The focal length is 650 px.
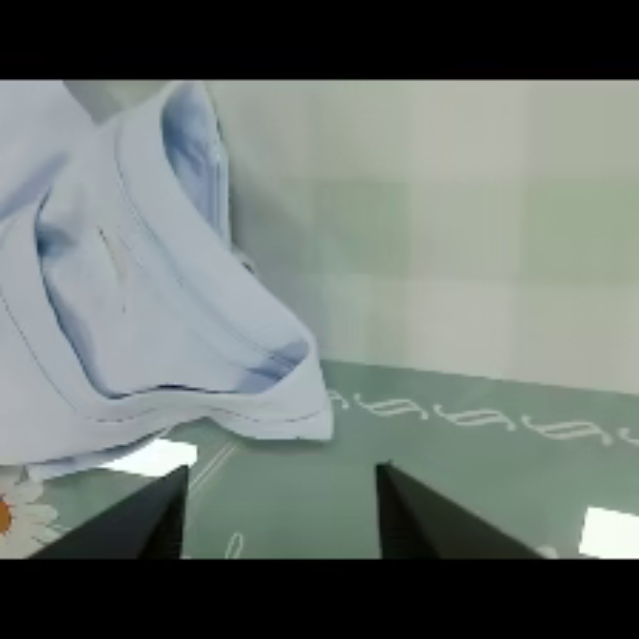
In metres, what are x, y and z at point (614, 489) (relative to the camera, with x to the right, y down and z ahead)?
(0.133, 0.053, 0.260)

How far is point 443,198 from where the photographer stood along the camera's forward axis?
9.88 inches

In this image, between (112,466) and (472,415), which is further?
(112,466)

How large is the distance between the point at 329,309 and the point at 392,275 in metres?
0.032

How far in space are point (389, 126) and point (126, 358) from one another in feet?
0.507

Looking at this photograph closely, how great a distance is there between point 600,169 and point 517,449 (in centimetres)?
11.3

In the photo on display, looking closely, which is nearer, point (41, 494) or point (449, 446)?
point (449, 446)

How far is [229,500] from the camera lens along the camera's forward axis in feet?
1.143

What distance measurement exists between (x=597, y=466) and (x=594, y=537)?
0.033 m

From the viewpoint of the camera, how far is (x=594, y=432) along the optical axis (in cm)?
25.6

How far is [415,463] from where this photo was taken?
0.961 feet

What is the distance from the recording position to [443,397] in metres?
0.276

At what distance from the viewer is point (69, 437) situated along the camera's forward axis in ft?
1.112

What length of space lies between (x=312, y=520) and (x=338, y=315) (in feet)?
0.365

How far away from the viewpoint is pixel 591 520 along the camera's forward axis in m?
0.269

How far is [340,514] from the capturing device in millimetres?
321

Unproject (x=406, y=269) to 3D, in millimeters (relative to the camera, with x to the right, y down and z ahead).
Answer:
(52, -35, 264)

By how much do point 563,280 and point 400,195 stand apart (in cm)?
6.9

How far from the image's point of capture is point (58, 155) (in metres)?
0.312

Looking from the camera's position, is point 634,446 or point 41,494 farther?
point 41,494

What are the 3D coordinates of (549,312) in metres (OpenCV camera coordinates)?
(0.103, -0.016, 0.248)
